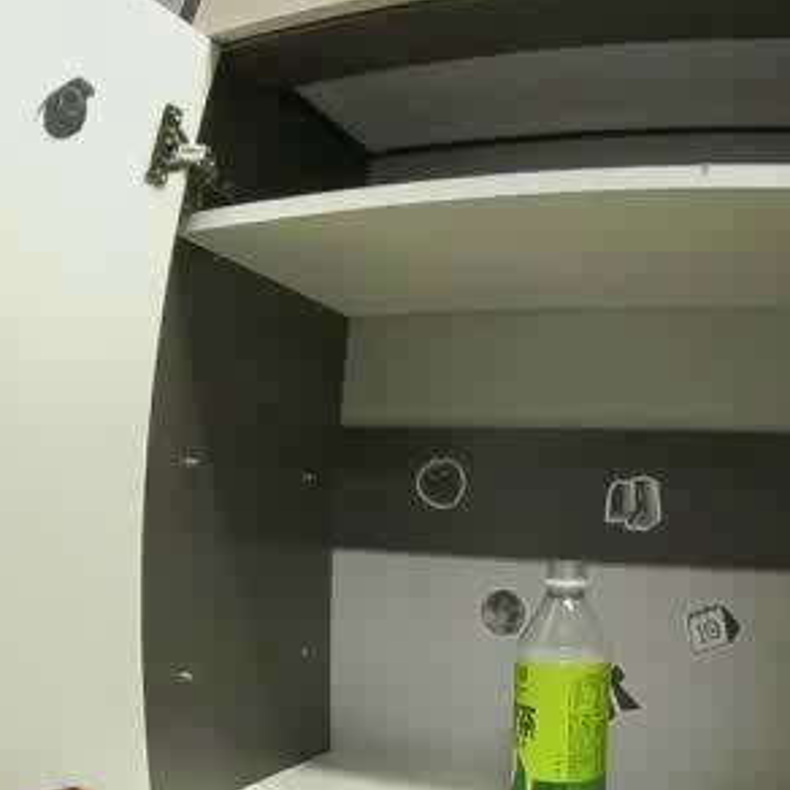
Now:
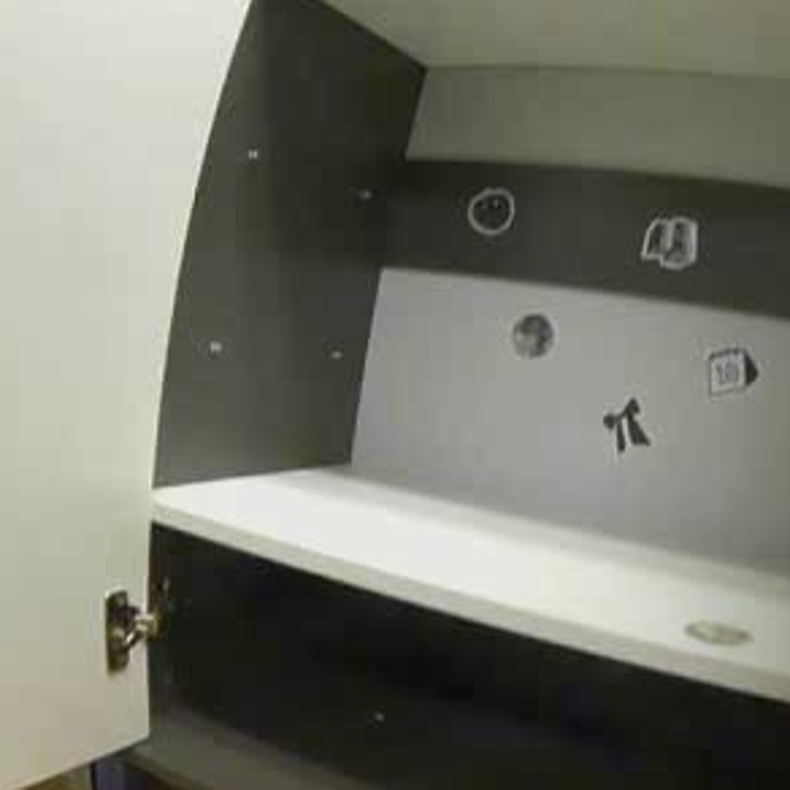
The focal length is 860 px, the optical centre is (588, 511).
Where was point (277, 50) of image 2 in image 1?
[199, 330]
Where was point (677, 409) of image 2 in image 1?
[663, 672]
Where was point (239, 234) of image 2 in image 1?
[189, 538]
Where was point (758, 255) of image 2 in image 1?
[725, 508]
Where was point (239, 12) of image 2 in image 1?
[156, 294]
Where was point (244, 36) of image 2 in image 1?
[166, 321]
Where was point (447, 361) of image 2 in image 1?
[417, 644]
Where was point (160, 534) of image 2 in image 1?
out of view
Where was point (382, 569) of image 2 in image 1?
out of view
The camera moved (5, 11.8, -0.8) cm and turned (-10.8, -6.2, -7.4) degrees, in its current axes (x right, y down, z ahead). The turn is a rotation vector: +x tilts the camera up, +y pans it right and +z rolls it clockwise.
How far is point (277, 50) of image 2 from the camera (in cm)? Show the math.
Match in image 1: (199, 330)
Lens distortion: too large to triangulate
Depth ≈ 51.7 cm
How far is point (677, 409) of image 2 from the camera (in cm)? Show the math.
Match in image 1: (663, 672)
Lens distortion: too large to triangulate
Depth ≈ 66.2 cm
